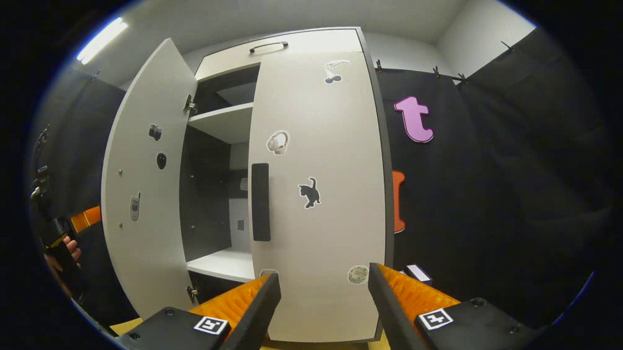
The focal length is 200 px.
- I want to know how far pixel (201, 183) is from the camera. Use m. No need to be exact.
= 0.60
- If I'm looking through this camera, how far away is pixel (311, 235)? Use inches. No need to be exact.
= 13
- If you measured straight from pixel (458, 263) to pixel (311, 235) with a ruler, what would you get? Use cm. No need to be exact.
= 85
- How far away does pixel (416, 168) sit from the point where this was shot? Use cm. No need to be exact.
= 75
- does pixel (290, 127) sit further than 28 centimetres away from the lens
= yes
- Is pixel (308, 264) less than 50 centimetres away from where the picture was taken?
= yes
